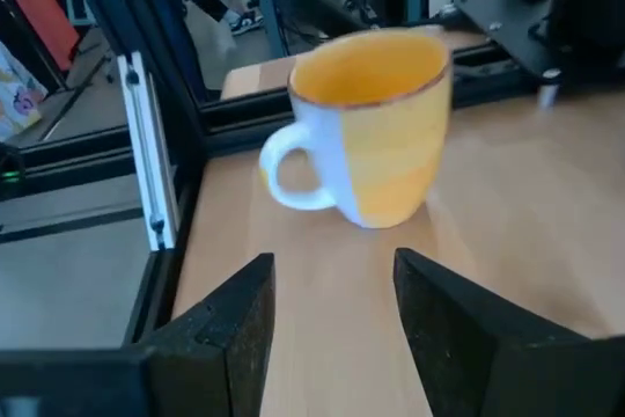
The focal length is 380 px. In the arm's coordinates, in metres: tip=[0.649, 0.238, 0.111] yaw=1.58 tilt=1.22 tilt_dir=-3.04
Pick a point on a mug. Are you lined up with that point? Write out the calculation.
Mug: at (369, 82)
Going straight down, the gripper lands at: (373, 412)
Gap right in the image ≈ 0.032 m
Gap up in the image ≈ 0.160 m
Image right, in the arm's axes = (cos(yaw), sin(yaw)) = (cos(1.58), sin(1.58)) = (-0.009, 1.000)
Image up, in the arm's axes = (-sin(yaw), cos(yaw)) = (-1.000, -0.009)
Move = gap right × image right + gap up × image up = 0.032 × (-0.009, 1.000) + 0.160 × (-1.000, -0.009) = (-0.160, 0.031) m
New position = tip + move = (0.649, 0.238) + (-0.160, 0.031) = (0.489, 0.269) m
Length of the move = √((-0.160)² + 0.031²) = 0.163 m
Lined up (within 0.02 m)? 0.163 ≥ 0.02, so no
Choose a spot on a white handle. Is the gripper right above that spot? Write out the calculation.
White handle: at (289, 139)
Going straight down, the gripper lands at: (373, 412)
Gap right in the image ≈ -0.019 m
Gap up in the image ≈ 0.110 m
Image right, in the arm's axes = (cos(yaw), sin(yaw)) = (cos(1.58), sin(1.58)) = (-0.009, 1.000)
Image up, in the arm's axes = (-sin(yaw), cos(yaw)) = (-1.000, -0.009)
Move = gap right × image right + gap up × image up = -0.019 × (-0.009, 1.000) + 0.110 × (-1.000, -0.009) = (-0.110, -0.020) m
New position = tip + move = (0.649, 0.238) + (-0.110, -0.020) = (0.539, 0.218) m
Length of the move = √((-0.110)² + (-0.020)²) = 0.112 m
Lined up (within 0.02 m)? 0.112 ≥ 0.02, so no
